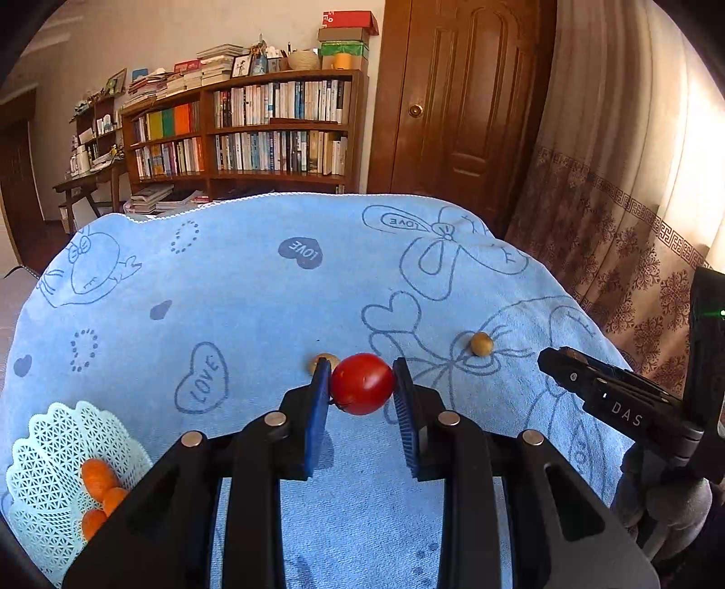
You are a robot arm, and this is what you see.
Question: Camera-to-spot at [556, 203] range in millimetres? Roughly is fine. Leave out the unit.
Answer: 882

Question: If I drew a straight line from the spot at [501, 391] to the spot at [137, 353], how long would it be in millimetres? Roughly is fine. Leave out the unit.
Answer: 396

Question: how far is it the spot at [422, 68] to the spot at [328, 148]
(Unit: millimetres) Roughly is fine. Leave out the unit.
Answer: 637

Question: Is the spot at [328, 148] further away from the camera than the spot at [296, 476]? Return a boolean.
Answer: true

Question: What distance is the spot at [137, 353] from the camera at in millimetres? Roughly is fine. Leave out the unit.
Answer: 231

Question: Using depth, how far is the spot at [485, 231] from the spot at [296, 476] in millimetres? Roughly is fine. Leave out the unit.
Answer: 563

